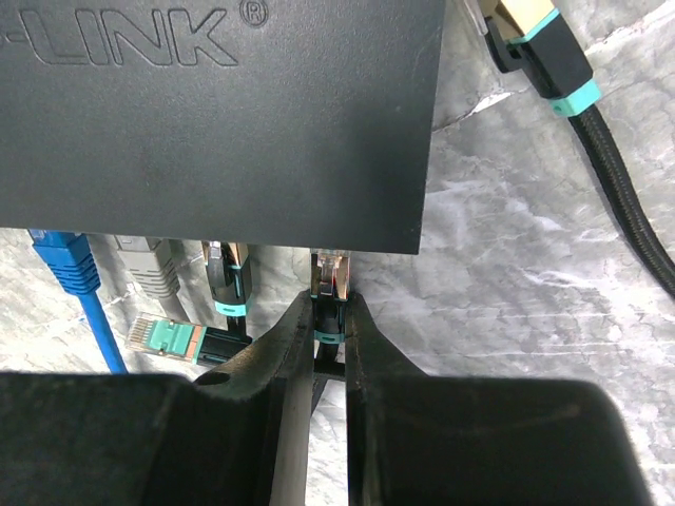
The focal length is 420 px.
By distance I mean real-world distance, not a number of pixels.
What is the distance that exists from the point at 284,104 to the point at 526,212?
7.7 centimetres

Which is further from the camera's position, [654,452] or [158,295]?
[654,452]

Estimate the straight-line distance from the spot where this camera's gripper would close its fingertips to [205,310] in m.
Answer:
0.053

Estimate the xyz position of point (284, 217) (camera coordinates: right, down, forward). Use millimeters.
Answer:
(-15, -8, 103)

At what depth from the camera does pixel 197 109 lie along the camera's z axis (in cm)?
9.0

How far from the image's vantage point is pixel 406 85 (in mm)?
81

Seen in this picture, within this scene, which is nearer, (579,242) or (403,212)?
(403,212)

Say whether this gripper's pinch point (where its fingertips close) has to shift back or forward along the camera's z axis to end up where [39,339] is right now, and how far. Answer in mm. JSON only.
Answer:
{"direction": "forward", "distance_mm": 42}

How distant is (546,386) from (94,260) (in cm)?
15.3

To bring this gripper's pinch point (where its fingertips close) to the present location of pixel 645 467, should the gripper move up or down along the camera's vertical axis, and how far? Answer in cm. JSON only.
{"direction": "down", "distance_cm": 7.9}

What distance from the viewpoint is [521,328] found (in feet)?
0.483

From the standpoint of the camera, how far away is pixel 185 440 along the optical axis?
3.2 cm

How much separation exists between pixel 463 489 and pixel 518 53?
0.285 feet

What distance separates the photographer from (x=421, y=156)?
89 millimetres

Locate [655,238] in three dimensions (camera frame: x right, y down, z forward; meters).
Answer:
(0.090, -0.004, 0.119)

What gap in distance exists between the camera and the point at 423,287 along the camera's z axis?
5.61 inches

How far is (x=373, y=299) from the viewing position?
0.489 feet

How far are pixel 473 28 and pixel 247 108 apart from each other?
5.6cm

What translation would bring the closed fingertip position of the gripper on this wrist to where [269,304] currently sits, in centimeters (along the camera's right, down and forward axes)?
(-2.3, 0.2, 0.8)

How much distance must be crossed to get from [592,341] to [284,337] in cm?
11.3

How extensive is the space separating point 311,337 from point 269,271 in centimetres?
5.4

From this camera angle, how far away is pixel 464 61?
10.1cm

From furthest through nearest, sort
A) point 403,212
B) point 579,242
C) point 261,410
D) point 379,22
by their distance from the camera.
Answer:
point 579,242
point 403,212
point 379,22
point 261,410

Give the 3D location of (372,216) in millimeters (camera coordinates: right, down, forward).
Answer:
(7, -8, 100)

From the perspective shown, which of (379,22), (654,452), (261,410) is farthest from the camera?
(654,452)

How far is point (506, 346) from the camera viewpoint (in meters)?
0.153

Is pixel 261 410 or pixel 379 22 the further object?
pixel 379 22
